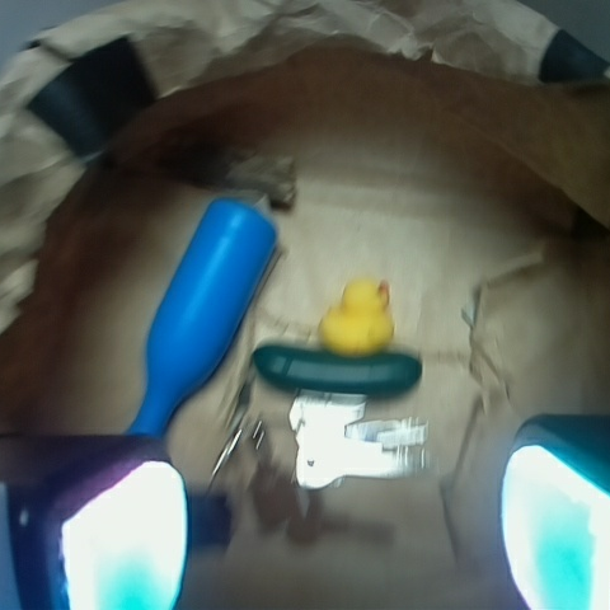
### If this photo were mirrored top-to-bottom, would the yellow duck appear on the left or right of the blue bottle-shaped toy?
right

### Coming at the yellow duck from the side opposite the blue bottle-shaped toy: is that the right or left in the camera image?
right

